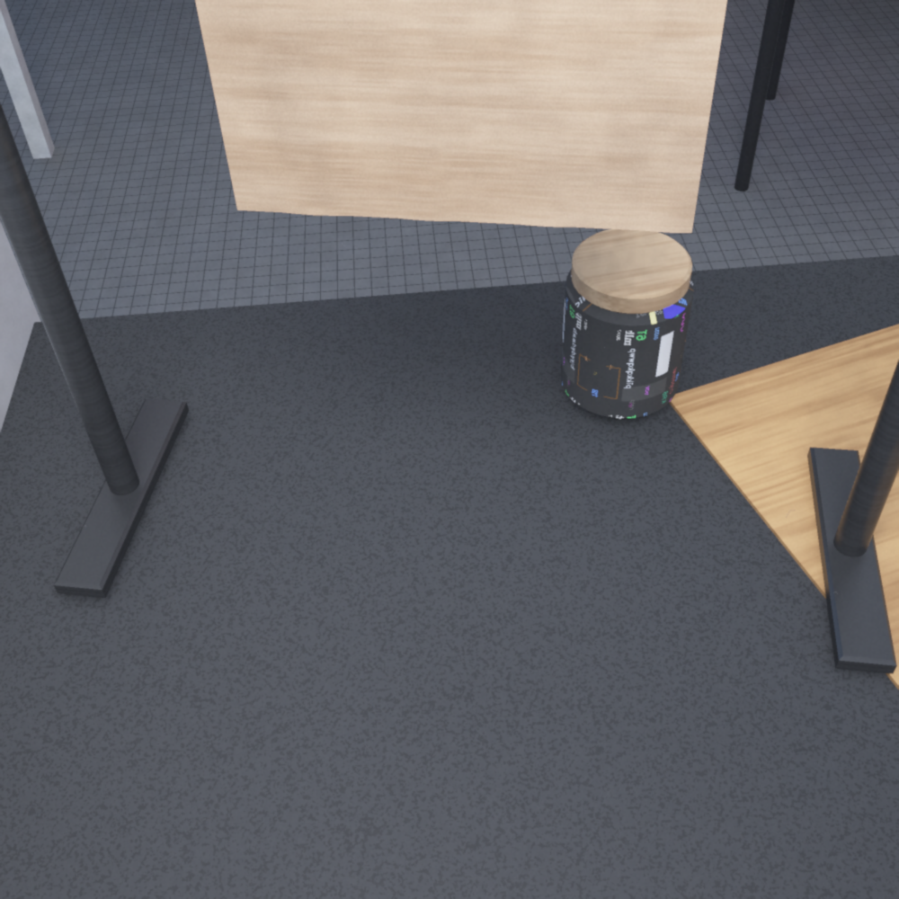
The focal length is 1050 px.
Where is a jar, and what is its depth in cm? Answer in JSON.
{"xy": [626, 322], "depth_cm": 64.6}
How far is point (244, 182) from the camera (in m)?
0.475
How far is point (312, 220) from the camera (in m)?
2.048
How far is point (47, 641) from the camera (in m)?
0.605
